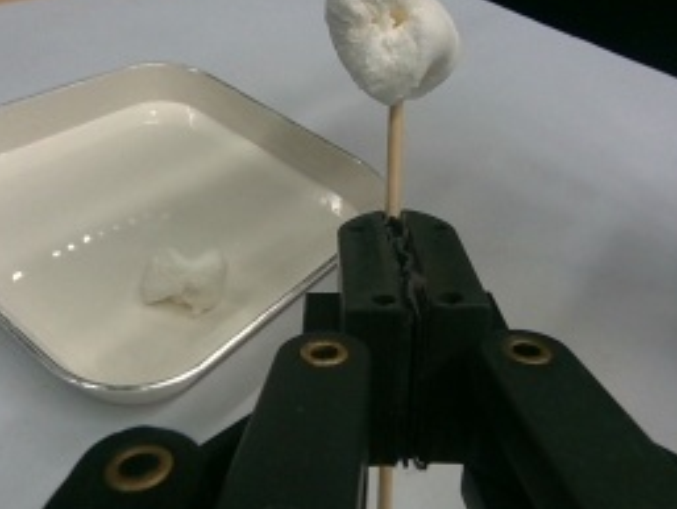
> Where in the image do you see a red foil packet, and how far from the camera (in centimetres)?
Can't see any red foil packet.
> How far back from the lens is the spot at column 320, row 104? (Unit: centimetres) Number only.
32.1
> Locate a white marshmallow with one point.
column 391, row 35
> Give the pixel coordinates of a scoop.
Not in frame.
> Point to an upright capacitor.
Not in the image.
> Of the two, the spot at column 628, row 236 and the spot at column 354, row 294, which one is farther back?
spot at column 628, row 236
